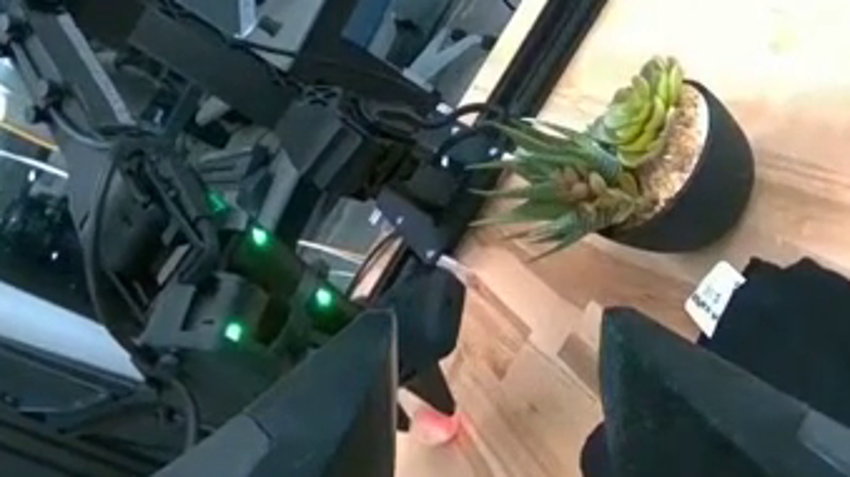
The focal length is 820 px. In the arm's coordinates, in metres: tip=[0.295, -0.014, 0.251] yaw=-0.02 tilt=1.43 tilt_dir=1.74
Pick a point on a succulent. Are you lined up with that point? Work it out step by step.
Succulent: at (630, 126)
Spot straight below the gripper: below the image
Offset right in the image ≈ -0.060 m
Offset up in the image ≈ 0.324 m
Image right, in the arm's axes = (cos(yaw), sin(yaw)) = (cos(-0.02), sin(-0.02)) = (1.000, -0.020)
Image up, in the arm's axes = (-sin(yaw), cos(yaw)) = (0.020, 1.000)
Move = offset right × image right + offset up × image up = -0.060 × (1.000, -0.020) + 0.324 × (0.020, 1.000) = (-0.054, 0.325) m
New position = tip + move = (0.295, -0.014) + (-0.054, 0.325) = (0.241, 0.311) m
Distance to move = √((-0.054)² + 0.325²) = 0.329 m
Lined up (within 0.02 m)? 0.329 ≥ 0.02, so no
